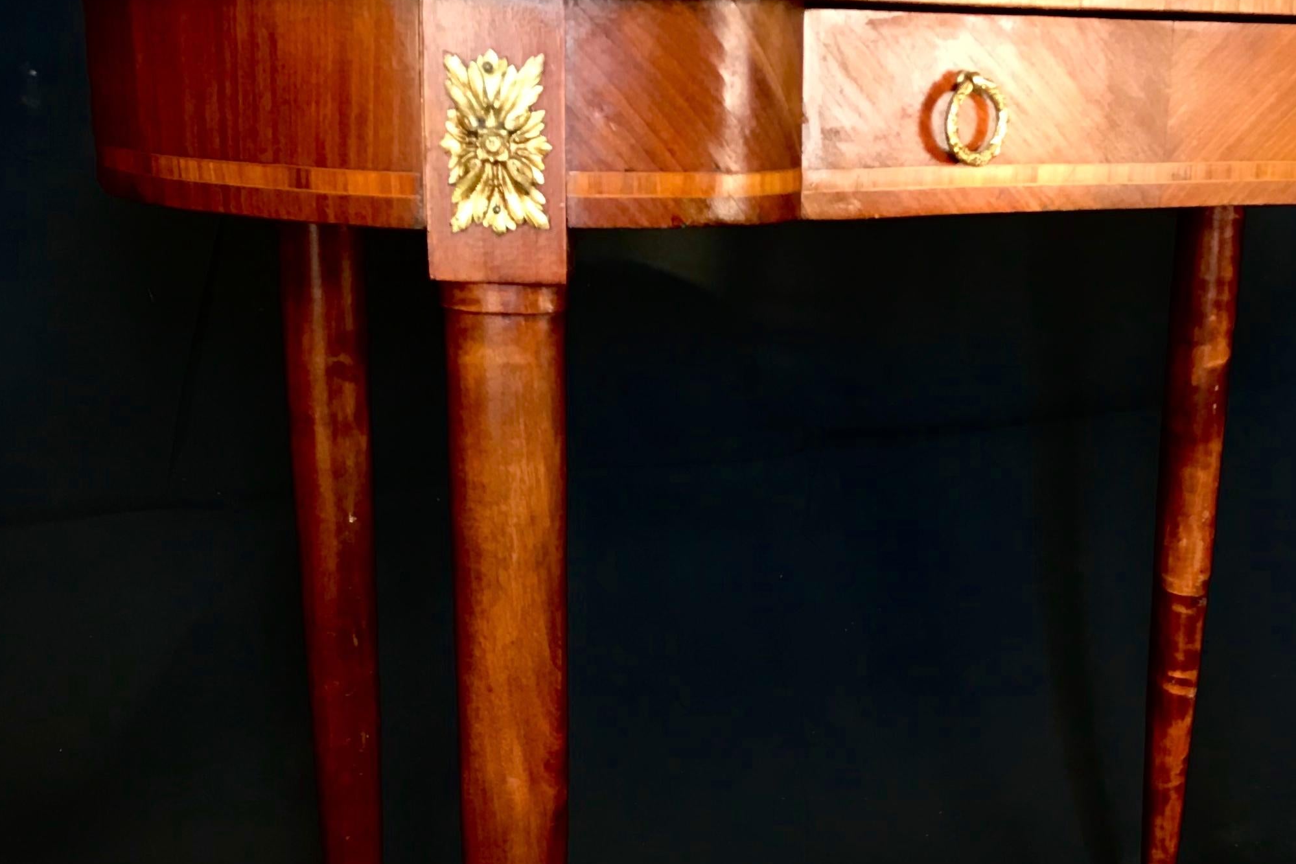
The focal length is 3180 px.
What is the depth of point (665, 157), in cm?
152.0
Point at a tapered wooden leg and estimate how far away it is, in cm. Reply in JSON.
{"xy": [510, 824], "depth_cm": 159.2}
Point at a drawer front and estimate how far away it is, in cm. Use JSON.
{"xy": [1157, 115], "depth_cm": 172.1}
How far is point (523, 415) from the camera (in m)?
1.522
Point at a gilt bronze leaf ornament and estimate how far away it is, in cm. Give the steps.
Location: (495, 142)
Endpoints: (489, 48), (501, 234)
Apparent size = sqrt((501 - 489)**2 + (234 - 48)**2) = 186 px
Real size ~ 8.7 cm
Depth = focal length * real size / apparent size = 3180 * 8.7 / 186 = 148.7 cm
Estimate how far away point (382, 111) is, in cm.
149.1
